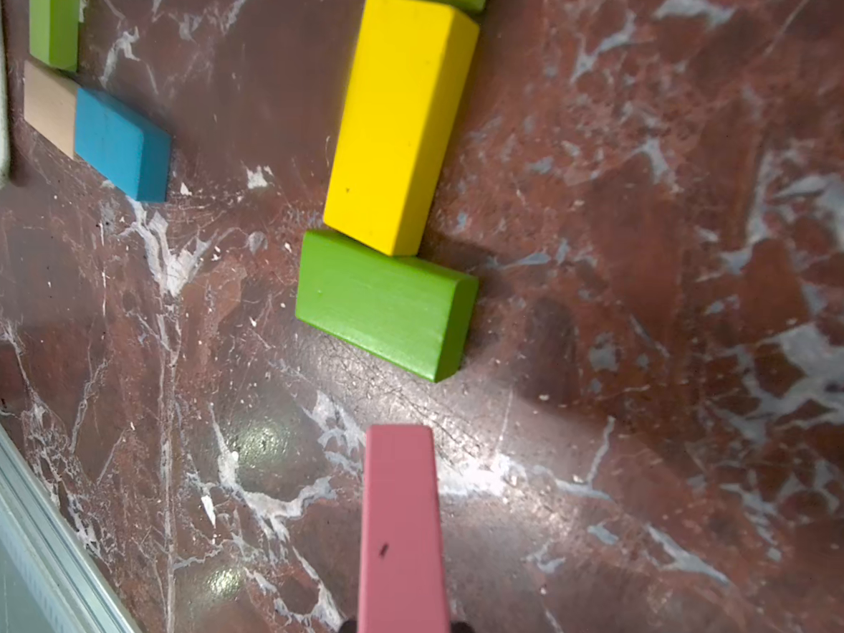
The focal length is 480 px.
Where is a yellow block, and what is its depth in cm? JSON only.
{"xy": [415, 46], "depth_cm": 12.7}
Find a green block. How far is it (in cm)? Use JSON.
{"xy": [396, 306], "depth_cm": 14.5}
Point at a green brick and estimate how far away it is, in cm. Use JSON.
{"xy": [61, 16], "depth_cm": 24.2}
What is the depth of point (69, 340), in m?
0.32
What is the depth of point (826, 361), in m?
0.10
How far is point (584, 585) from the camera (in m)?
0.14
